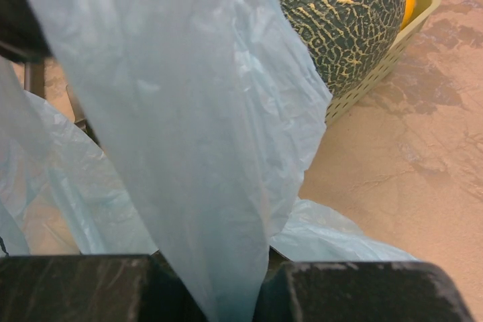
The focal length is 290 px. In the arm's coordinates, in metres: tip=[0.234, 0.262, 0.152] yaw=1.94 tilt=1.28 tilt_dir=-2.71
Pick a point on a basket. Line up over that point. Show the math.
Basket: pixel (420, 18)
Where the gripper would land: (219, 216)
Offset right in the image ≈ 0.159 m
Offset up in the image ≈ 0.172 m
Image right, in the arm's axes = (cos(yaw), sin(yaw)) = (cos(1.94), sin(1.94)) = (-0.361, 0.933)
Image up, in the arm's axes = (-sin(yaw), cos(yaw)) = (-0.933, -0.361)
Move = offset right × image right + offset up × image up = 0.159 × (-0.361, 0.933) + 0.172 × (-0.933, -0.361) = (-0.218, 0.086) m
Goal = tip + move = (0.234, 0.262) + (-0.218, 0.086) = (0.016, 0.348) m
Length of the move = √((-0.218)² + 0.086²) = 0.234 m
Already lined up (within 0.02 m)? 0.234 ≥ 0.02, so no
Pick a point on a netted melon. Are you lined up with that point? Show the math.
Netted melon: pixel (347, 29)
Where the gripper would land: (219, 216)
Offset right in the image ≈ 0.071 m
Offset up in the image ≈ 0.084 m
Image right, in the arm's axes = (cos(yaw), sin(yaw)) = (cos(1.94), sin(1.94)) = (-0.361, 0.933)
Image up, in the arm's axes = (-sin(yaw), cos(yaw)) = (-0.933, -0.361)
Move = offset right × image right + offset up × image up = 0.071 × (-0.361, 0.933) + 0.084 × (-0.933, -0.361) = (-0.104, 0.036) m
Goal = tip + move = (0.234, 0.262) + (-0.104, 0.036) = (0.130, 0.298) m
Length of the move = √((-0.104)² + 0.036²) = 0.110 m
Lined up (within 0.02 m)? 0.110 ≥ 0.02, so no
